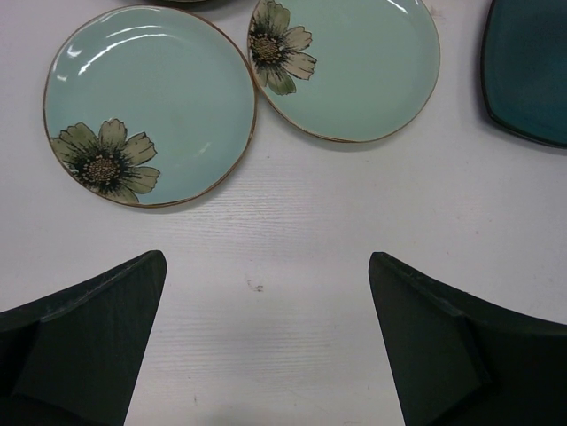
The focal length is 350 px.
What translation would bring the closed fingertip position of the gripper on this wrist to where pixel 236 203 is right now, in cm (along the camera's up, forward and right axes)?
(3.1, 18.8, -3.6)

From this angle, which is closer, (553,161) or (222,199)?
(222,199)

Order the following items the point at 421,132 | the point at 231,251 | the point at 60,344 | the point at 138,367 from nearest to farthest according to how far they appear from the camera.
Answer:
the point at 60,344 < the point at 138,367 < the point at 231,251 < the point at 421,132

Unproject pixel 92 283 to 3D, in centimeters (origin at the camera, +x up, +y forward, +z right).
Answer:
(-2.0, 10.4, -5.7)

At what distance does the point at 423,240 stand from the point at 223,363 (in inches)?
9.00

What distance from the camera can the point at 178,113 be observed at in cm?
33.8

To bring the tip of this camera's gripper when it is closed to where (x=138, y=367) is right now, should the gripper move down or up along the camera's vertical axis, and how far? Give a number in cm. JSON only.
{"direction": "down", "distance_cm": 3.7}

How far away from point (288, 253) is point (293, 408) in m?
0.145

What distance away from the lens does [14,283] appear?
0.316 meters

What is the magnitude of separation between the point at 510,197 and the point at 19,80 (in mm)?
510

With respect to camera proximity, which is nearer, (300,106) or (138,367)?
(138,367)

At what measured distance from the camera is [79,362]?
87 mm

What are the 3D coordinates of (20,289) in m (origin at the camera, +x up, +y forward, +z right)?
(-0.066, 0.316, -0.240)

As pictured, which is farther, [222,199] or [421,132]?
[421,132]

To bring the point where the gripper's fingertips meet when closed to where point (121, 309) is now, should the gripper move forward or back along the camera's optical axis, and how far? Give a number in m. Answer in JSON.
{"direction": "back", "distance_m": 0.040}

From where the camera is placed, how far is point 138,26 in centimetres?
33.4

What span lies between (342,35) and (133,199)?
0.270m

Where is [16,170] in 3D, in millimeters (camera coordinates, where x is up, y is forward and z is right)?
(46, 326, -251)

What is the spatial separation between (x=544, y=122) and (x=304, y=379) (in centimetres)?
35.5

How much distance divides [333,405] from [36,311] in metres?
0.308

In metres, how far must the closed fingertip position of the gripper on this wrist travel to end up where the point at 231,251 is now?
0.188

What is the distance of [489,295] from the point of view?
0.347 m

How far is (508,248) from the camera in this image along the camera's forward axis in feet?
1.158

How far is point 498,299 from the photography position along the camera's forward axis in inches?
13.65

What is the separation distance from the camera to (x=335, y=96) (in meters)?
0.355

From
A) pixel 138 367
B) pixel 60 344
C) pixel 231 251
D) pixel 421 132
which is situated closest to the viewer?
pixel 60 344

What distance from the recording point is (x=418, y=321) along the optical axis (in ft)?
0.322
